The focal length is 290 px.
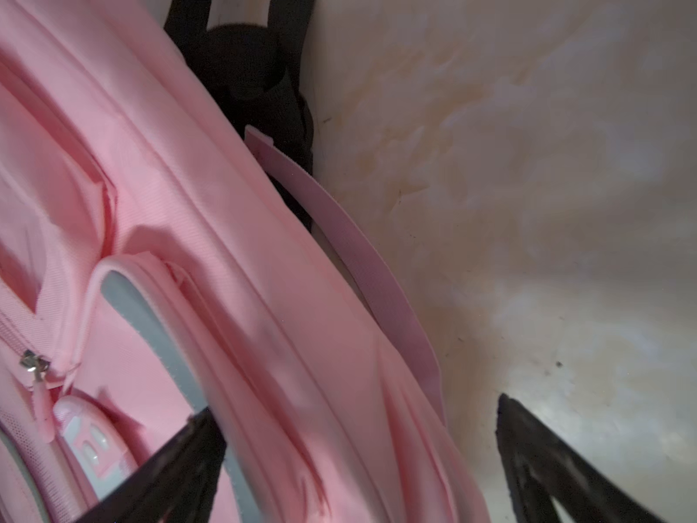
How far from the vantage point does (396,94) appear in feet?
0.489

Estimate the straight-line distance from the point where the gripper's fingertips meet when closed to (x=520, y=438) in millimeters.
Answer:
46

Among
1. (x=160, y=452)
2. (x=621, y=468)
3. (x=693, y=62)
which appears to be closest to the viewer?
(x=160, y=452)

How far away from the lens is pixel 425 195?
0.149 meters

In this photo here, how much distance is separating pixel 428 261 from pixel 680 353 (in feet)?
0.336

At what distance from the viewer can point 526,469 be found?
0.251ft

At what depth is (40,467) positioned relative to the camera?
17.2 cm

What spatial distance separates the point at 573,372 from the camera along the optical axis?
127 millimetres

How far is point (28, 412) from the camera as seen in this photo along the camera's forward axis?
0.550 feet

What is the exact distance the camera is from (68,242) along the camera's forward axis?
105 mm

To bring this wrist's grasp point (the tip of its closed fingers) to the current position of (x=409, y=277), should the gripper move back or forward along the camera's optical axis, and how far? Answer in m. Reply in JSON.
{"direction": "forward", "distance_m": 0.064}

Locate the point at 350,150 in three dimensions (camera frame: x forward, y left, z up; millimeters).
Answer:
(167, -2, 60)

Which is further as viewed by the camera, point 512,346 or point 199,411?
point 512,346

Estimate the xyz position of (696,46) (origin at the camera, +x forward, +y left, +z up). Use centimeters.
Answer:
(9.4, -12.1, 6.9)

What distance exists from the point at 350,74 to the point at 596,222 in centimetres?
13.8

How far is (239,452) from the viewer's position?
0.076 meters

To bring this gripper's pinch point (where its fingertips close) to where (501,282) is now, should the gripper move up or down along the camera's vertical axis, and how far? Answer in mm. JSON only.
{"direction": "up", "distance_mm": 39}

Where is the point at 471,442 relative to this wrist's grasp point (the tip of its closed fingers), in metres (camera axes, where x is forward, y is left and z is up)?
(0.060, -0.062, -0.042)

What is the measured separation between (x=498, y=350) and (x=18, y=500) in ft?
0.917

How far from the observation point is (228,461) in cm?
7.8

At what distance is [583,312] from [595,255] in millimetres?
23

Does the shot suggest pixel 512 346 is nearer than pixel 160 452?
No

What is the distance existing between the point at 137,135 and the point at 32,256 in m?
0.097

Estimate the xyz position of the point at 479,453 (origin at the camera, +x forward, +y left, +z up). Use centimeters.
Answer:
(15.5, -7.0, -9.5)

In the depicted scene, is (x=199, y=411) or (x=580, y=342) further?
(x=580, y=342)

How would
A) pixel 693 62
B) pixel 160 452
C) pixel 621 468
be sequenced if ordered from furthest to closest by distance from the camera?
pixel 621 468 → pixel 693 62 → pixel 160 452

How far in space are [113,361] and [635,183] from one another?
8.71 inches
